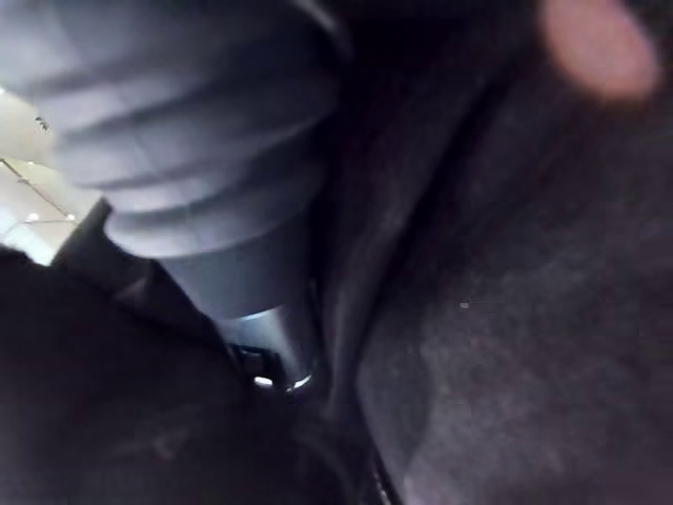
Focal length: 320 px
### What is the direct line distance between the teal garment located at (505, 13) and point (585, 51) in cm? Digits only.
no teal garment in this image

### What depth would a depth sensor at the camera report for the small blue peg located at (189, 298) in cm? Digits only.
not in view

### Do you have the dark fabric in sight?
yep

### Camera-to-point (446, 361) range in cm? Digits only.
5.1

